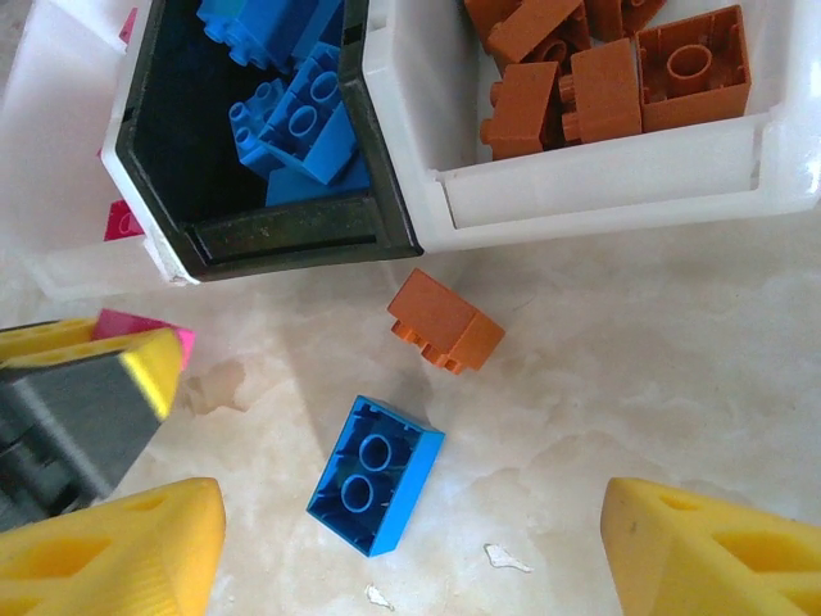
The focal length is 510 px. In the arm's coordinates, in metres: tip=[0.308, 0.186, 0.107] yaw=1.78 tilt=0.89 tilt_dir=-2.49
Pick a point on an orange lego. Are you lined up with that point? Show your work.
Orange lego: pixel (457, 339)
Where the gripper would land if it went straight down: (541, 493)
Error right in the picture ≈ -0.017 m
Error up in the picture ≈ 0.050 m
Picture right, in the arm's axes = (cos(yaw), sin(yaw)) = (cos(1.78), sin(1.78)) = (-0.208, 0.978)
Picture up, in the arm's axes = (-sin(yaw), cos(yaw)) = (-0.978, -0.208)
Move = error right * picture right + error up * picture up = -0.017 * (-0.208, 0.978) + 0.050 * (-0.978, -0.208) = (-0.045, -0.027) m
Goal = tip + move = (0.308, 0.186) + (-0.045, -0.027) = (0.263, 0.159) m
Length of the move = sqrt((-0.045)^2 + (-0.027)^2) = 0.052 m
Lined up (within 0.02 m)? 0.052 >= 0.02, so no
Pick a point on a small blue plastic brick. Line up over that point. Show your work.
Small blue plastic brick: pixel (382, 458)
Where the gripper would land if it went straight down: (541, 493)
Error right in the picture ≈ -0.054 m
Error up in the picture ≈ 0.012 m
Picture right, in the arm's axes = (cos(yaw), sin(yaw)) = (cos(1.78), sin(1.78)) = (-0.208, 0.978)
Picture up, in the arm's axes = (-sin(yaw), cos(yaw)) = (-0.978, -0.208)
Move = error right * picture right + error up * picture up = -0.054 * (-0.208, 0.978) + 0.012 * (-0.978, -0.208) = (-0.001, -0.055) m
Goal = tip + move = (0.308, 0.186) + (-0.001, -0.055) = (0.307, 0.131) m
Length of the move = sqrt((-0.001)^2 + (-0.055)^2) = 0.055 m
Lined up to begin with (within 0.02 m)? 0.055 >= 0.02, so no
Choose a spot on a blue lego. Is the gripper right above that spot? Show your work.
Blue lego: pixel (261, 31)
Where the gripper would land if it went straight down: (541, 493)
Error right in the picture ≈ -0.097 m
Error up in the picture ≈ 0.198 m
Picture right, in the arm's axes = (cos(yaw), sin(yaw)) = (cos(1.78), sin(1.78)) = (-0.208, 0.978)
Picture up, in the arm's axes = (-sin(yaw), cos(yaw)) = (-0.978, -0.208)
Move = error right * picture right + error up * picture up = -0.097 * (-0.208, 0.978) + 0.198 * (-0.978, -0.208) = (-0.173, -0.136) m
Goal = tip + move = (0.308, 0.186) + (-0.173, -0.136) = (0.135, 0.050) m
Length of the move = sqrt((-0.173)^2 + (-0.136)^2) = 0.220 m
Lined up (within 0.02 m)? 0.220 >= 0.02, so no
